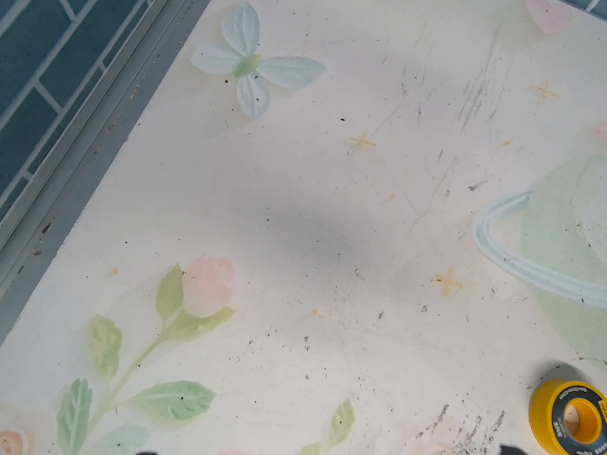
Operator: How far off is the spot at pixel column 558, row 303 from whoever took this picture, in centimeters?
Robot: Maybe 27.6 cm.
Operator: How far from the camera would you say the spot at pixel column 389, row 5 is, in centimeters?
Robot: Looks like 37.3 cm.
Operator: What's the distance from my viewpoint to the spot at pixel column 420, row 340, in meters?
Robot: Roughly 0.262 m from the viewpoint.
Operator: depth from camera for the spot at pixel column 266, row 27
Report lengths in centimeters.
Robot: Close to 35.6 cm.
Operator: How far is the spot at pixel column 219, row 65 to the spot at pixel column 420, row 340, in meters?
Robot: 0.290 m or so.
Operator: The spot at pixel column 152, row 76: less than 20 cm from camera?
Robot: No
